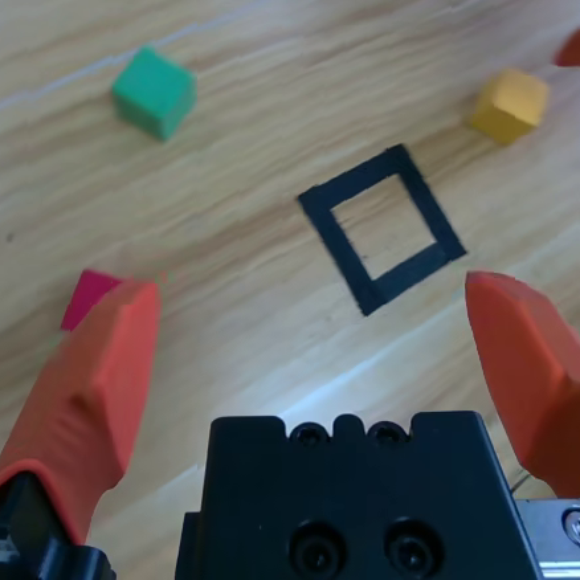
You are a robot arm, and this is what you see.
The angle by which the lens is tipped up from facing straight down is 14 deg.
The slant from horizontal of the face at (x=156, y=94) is 1 deg.
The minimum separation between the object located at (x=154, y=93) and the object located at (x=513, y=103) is 22 centimeters.
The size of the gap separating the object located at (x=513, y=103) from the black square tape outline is 6 centimeters.
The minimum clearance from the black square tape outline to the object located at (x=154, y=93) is 10 centimeters.
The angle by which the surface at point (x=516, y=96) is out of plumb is 89 deg.
